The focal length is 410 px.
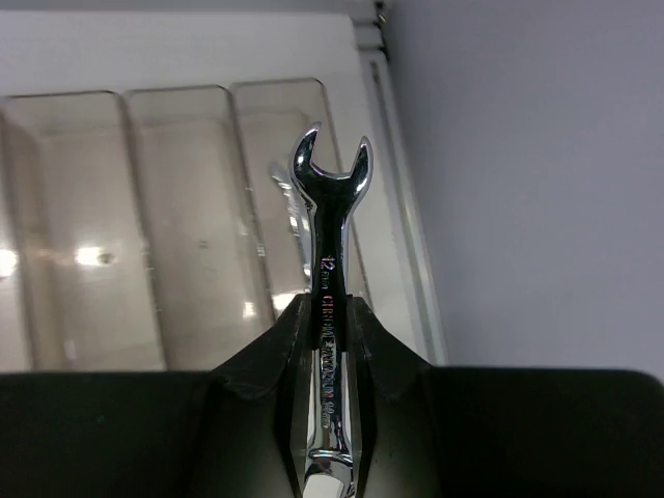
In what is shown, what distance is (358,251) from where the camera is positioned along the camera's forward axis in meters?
0.394

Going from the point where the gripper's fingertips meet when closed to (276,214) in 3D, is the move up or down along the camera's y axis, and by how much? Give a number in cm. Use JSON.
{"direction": "up", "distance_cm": 5.1}

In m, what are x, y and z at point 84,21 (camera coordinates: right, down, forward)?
(-0.216, -0.201, 0.358)

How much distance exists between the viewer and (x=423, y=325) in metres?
0.417

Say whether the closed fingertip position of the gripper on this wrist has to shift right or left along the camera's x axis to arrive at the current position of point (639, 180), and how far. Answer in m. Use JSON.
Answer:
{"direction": "right", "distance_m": 0.181}

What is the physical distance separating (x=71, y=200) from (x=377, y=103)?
0.303 m

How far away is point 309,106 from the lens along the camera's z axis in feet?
1.306

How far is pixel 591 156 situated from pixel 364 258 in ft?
0.665

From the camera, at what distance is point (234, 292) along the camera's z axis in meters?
0.359

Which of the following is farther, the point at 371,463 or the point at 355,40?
the point at 355,40

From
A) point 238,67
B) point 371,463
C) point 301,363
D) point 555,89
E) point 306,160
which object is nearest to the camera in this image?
point 371,463

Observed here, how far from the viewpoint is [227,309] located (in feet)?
1.166

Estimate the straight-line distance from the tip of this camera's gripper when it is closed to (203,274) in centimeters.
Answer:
23.1

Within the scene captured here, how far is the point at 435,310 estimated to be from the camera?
43.0 centimetres

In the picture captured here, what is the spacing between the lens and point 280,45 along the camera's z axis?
40.4 centimetres

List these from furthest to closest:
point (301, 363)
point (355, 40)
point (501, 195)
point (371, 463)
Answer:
point (355, 40) > point (501, 195) > point (301, 363) > point (371, 463)

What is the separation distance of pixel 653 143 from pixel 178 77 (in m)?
0.362

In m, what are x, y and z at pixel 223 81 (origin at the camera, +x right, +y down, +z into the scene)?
(-0.098, -0.155, 0.381)

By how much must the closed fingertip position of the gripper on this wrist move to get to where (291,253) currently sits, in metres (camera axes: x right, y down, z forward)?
(-0.034, -0.015, 0.225)

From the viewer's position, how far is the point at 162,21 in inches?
14.87

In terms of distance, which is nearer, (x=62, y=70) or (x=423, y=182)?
(x=62, y=70)

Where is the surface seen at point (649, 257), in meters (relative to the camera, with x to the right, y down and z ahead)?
(0.188, 0.006, 0.236)

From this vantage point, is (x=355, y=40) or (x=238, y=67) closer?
(x=238, y=67)

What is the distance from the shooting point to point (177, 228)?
35.3 cm

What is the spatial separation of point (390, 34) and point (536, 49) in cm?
20.8

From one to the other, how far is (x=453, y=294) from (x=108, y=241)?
1.068 ft

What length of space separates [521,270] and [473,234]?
6.0cm
